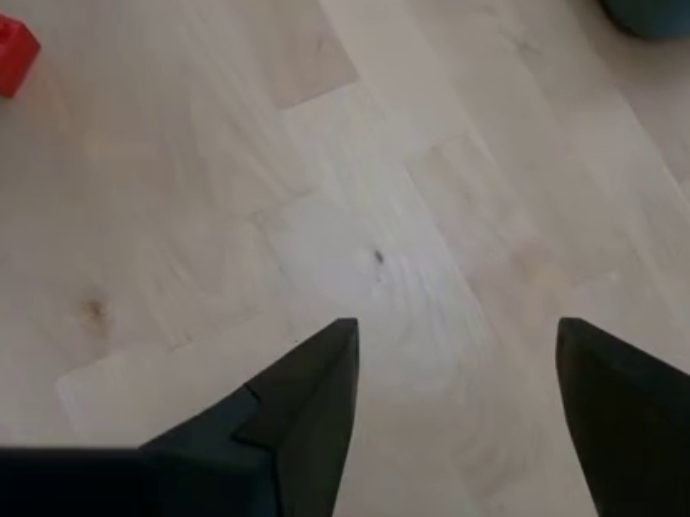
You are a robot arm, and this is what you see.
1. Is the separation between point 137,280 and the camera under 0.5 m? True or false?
true
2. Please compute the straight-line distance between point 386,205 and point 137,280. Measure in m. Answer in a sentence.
Going straight from point 386,205 to point 137,280 covers 0.124 m.
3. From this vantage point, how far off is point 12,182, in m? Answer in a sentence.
Judging by eye, point 12,182 is 0.268 m from the camera.
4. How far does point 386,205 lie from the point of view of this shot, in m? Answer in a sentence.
Point 386,205 sits 0.276 m from the camera.
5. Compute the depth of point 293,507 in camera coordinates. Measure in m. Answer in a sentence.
The distance from the camera to point 293,507 comes out to 0.069 m.
